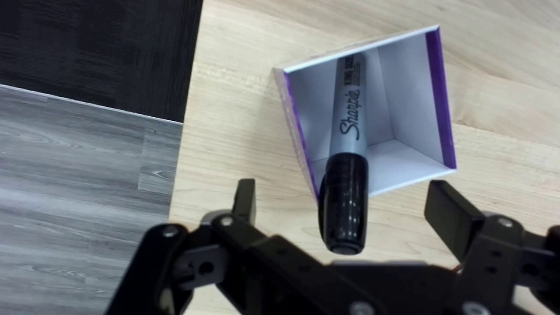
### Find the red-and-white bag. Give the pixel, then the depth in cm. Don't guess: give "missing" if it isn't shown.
missing

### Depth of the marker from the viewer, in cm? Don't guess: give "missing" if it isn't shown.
17.2

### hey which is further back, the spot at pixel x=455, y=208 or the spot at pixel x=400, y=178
spot at pixel x=400, y=178

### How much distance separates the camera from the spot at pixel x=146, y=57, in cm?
99.7

